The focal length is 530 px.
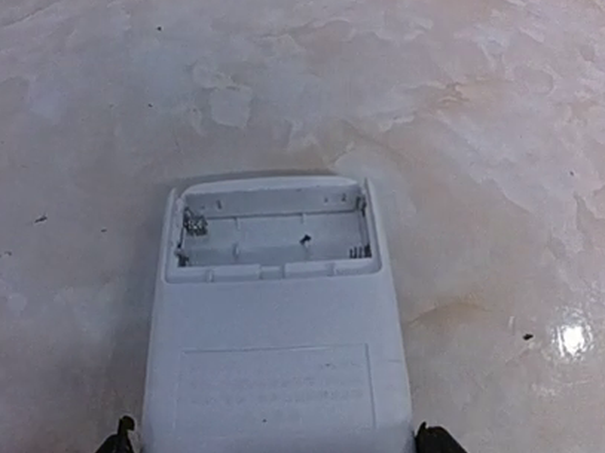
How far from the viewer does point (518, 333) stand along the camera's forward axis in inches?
5.32

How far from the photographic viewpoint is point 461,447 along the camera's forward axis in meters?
0.090

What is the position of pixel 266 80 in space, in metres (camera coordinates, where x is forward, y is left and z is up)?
(0.168, 0.012, 0.048)

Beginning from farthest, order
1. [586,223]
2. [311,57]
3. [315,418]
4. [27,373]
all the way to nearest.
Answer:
[311,57]
[586,223]
[27,373]
[315,418]

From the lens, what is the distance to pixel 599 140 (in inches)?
6.59

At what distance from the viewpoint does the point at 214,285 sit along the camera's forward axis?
0.348 ft

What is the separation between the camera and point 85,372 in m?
0.123

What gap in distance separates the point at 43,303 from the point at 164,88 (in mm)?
79

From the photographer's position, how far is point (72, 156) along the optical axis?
0.151 metres

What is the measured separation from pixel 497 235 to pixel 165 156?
0.101m

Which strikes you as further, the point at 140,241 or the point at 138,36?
the point at 138,36

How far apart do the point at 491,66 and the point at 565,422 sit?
0.124 metres

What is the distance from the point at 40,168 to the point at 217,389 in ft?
0.323

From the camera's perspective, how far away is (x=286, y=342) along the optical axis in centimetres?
9.9

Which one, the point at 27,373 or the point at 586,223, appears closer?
the point at 27,373

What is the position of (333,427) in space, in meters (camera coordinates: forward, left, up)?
(0.090, -0.006, -0.036)

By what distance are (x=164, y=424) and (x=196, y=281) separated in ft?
0.101

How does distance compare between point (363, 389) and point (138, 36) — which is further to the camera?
point (138, 36)

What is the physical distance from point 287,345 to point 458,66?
0.415ft

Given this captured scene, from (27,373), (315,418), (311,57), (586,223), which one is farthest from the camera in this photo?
(311,57)

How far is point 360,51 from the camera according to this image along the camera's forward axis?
0.177 metres

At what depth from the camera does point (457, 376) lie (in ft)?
0.425

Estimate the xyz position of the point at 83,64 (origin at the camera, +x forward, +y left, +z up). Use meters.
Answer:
(0.168, 0.077, 0.057)
